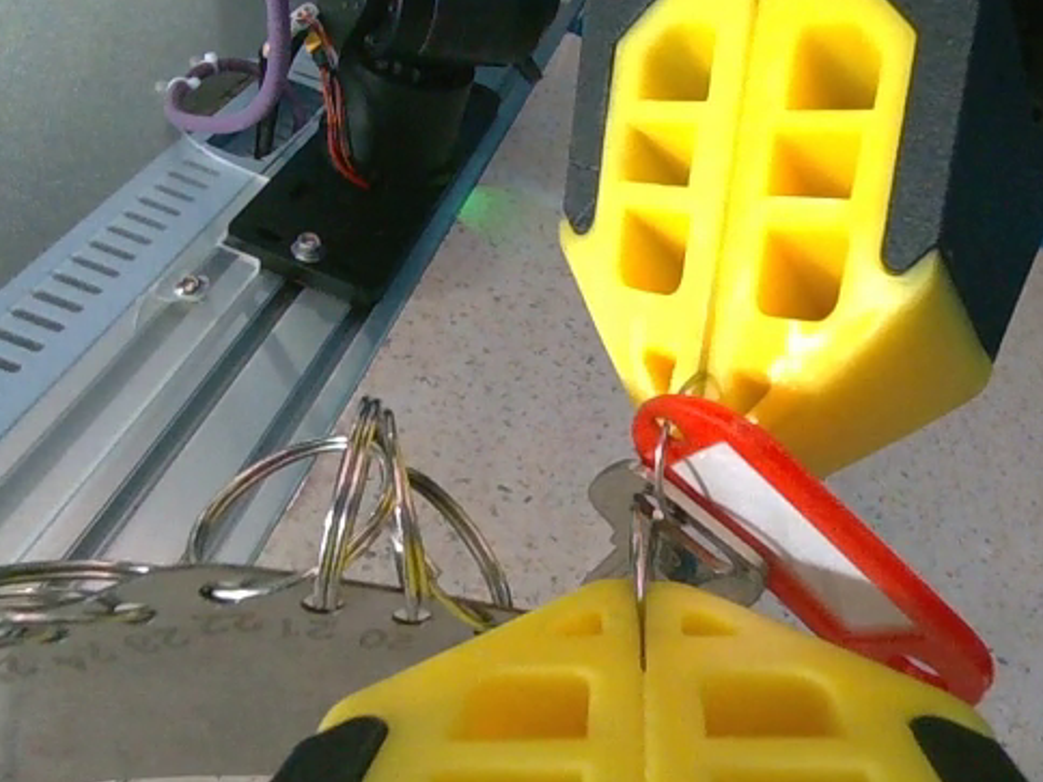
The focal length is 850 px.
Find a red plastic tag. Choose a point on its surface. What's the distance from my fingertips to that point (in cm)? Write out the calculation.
Where the fingertips would meet: at (645, 626), depth ≈ 9.3 cm
Red plastic tag: at (847, 584), depth ≈ 9.0 cm
Ahead = object depth - fingertip depth = 9.0 - 9.3 = -0.3 cm
Right of the fingertips ≈ 2.2 cm
Down from the fingertips ≈ -0.6 cm
Straight-line distance = sqrt(ahead^2 + right^2 + down^2) = sqrt((-0.3)^2 + 2.2^2 + (-0.6)^2) = 2.3 cm
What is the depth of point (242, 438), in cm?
30.2
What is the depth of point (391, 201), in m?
0.403
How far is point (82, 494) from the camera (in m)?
0.267
